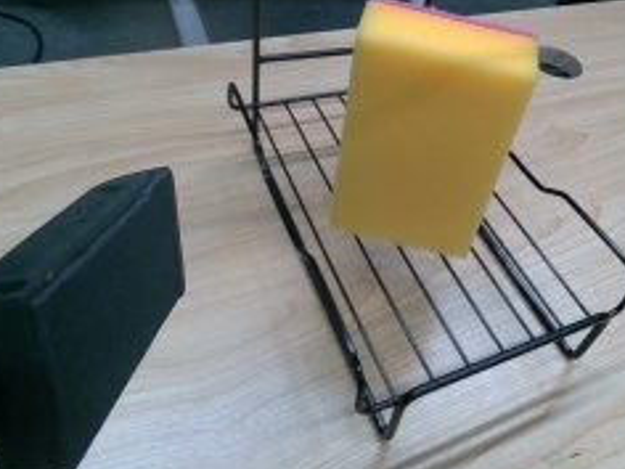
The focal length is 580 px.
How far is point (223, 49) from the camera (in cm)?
43.5
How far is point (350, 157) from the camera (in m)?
0.243
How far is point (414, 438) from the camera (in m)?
0.248
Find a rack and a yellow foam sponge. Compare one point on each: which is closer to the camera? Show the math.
Rack: pixel (432, 316), depth ≈ 29.4 cm
Yellow foam sponge: pixel (446, 67), depth ≈ 21.1 cm
Compare the depths: 21.1 < 29.4
Answer: yellow foam sponge
